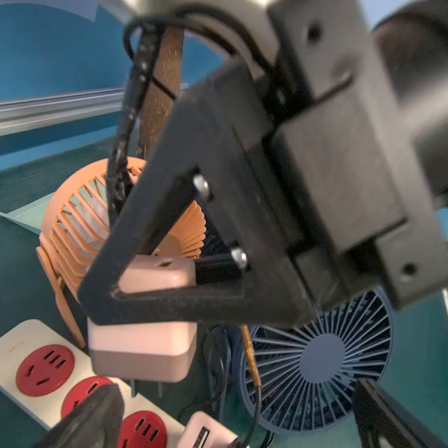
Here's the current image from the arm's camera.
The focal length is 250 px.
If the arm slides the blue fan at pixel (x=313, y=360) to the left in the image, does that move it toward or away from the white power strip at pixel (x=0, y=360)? toward
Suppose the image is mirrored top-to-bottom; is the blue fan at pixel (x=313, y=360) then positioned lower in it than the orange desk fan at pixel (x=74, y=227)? no
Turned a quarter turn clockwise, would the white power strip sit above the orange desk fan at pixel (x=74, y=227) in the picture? yes
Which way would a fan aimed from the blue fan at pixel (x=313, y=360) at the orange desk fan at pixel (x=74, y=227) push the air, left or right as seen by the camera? left
